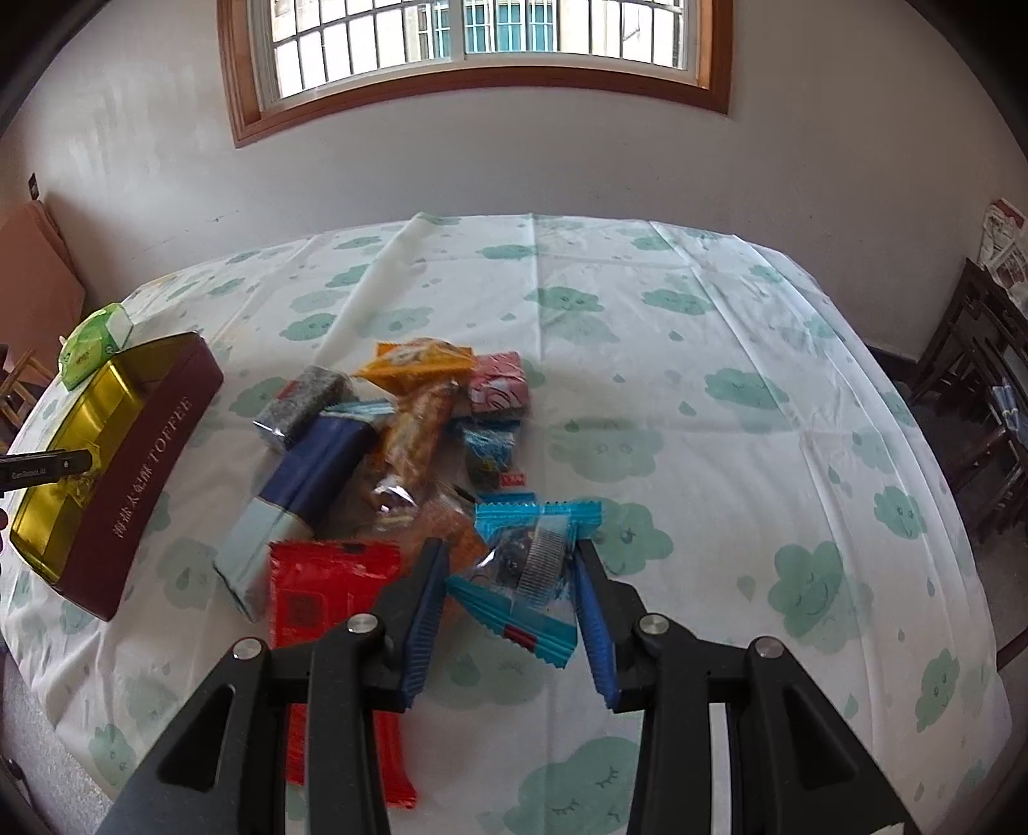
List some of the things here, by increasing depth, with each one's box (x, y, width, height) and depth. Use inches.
1. red snack packet: [270, 541, 147, 267], 5.3 in
2. brown snack in plastic: [394, 484, 94, 89], 6.4 in
3. brown snack in plastic: [372, 380, 87, 134], 7.0 in
4. gray wrapped snack: [254, 365, 101, 87], 8.0 in
5. orange yellow snack packet: [353, 337, 122, 58], 8.2 in

